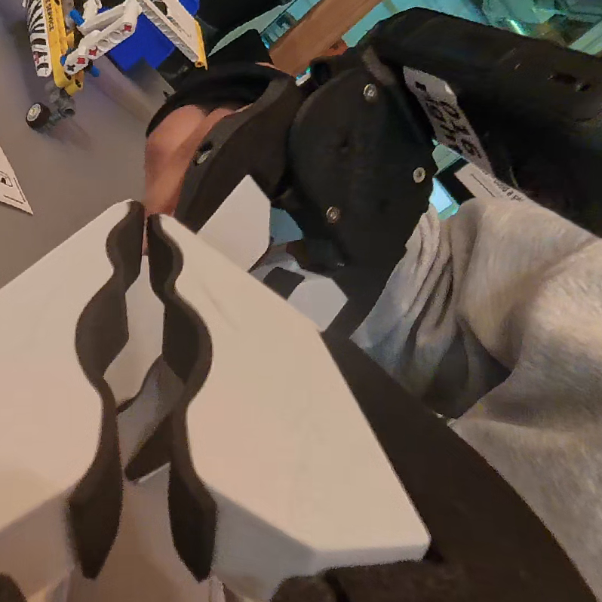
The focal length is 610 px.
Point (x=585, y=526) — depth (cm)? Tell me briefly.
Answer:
About 28.7 cm from the camera.
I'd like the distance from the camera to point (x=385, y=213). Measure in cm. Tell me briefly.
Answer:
Maybe 23.6 cm.
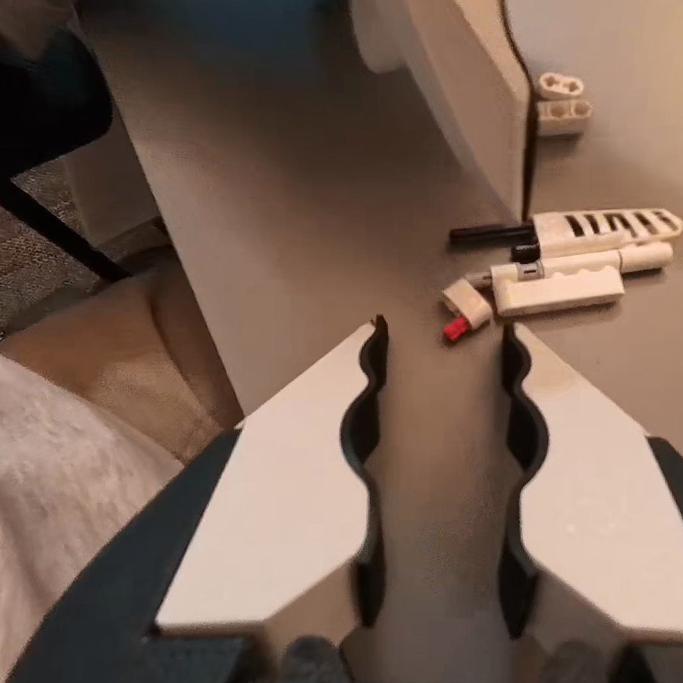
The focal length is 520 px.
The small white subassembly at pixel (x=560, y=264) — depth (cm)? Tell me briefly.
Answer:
About 15.0 cm from the camera.
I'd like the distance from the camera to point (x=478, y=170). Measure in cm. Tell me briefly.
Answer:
Maybe 10.9 cm.
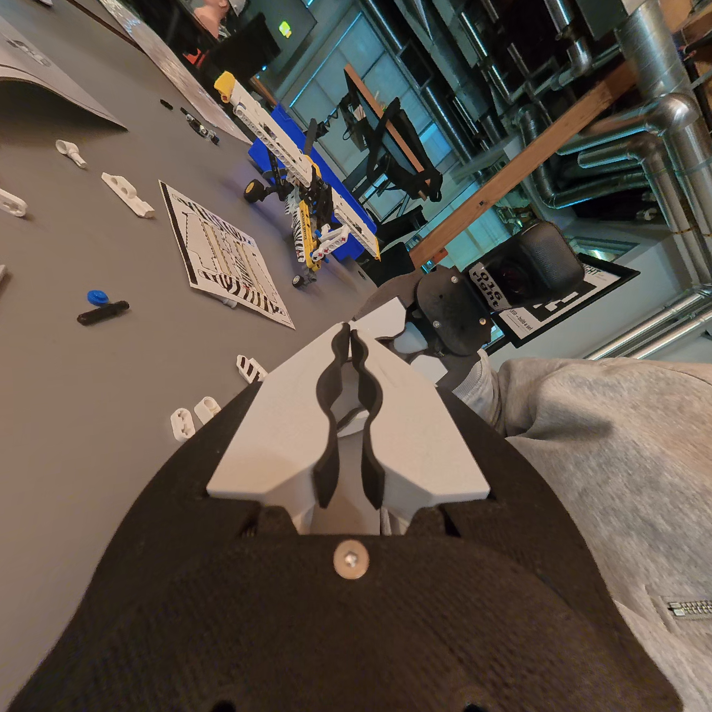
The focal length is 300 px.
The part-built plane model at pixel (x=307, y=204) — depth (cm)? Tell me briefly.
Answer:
About 38.1 cm from the camera.
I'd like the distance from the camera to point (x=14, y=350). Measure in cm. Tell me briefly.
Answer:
Maybe 10.8 cm.
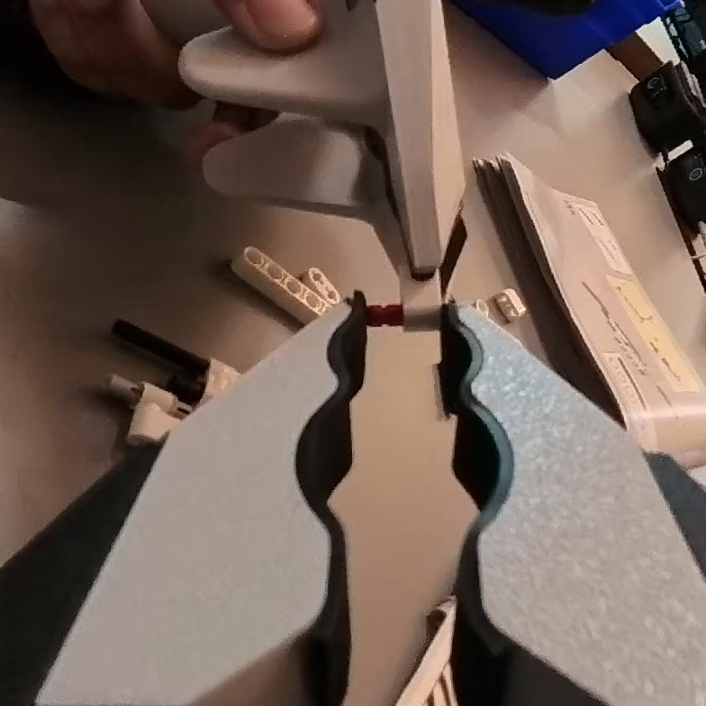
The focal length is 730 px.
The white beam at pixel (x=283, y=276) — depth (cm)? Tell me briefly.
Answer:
About 24.0 cm from the camera.
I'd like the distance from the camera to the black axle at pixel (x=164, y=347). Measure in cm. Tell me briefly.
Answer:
Maybe 19.8 cm.
